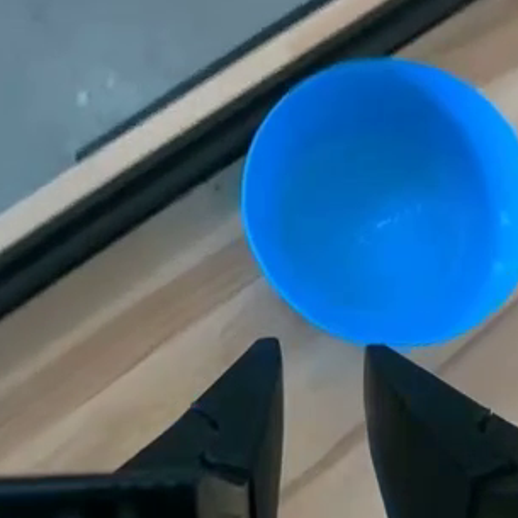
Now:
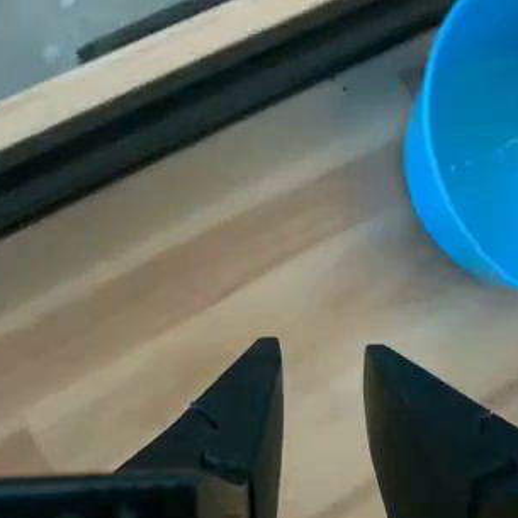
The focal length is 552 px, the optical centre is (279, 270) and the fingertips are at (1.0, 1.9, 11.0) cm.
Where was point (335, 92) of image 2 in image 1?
[209, 192]
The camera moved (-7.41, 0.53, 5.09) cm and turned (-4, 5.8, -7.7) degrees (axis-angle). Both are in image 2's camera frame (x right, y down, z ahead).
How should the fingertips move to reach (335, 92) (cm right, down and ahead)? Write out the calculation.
In image 1: (209, 192)
Lens distortion: small
Corrected for the turn = (209, 192) rotated by (4, -5.8, 7.7) degrees = (164, 138)
Shift in x = 164 - 335 = -171 px
Pixels from centre = 164 - 279 = -115 px
Depth = (focal length * move right - pixels from centre * move ahead) / shift = (552 * (-7.41) - (-115) * 5.09) / (-171) = (-4090.32 - (-585.35)) / (-171) = -3504.97 / (-171) = 20.5 cm
Right of the camera = (x - centre x) * depth / focal length = (335 - 279) * 20.5 / 552 = 2.1 cm
Down from the camera = (y - centre y) * depth / focal length = (92 - 270) * 20.5 / 552 = -6.6 cm
From the fingertips = (right, down, depth) - fingertips = (2.1, -6.6, 20.5) - (1.0, 1.9, 11.0) = (1.1, -8.5, 9.5) cm
Between the fingers? no
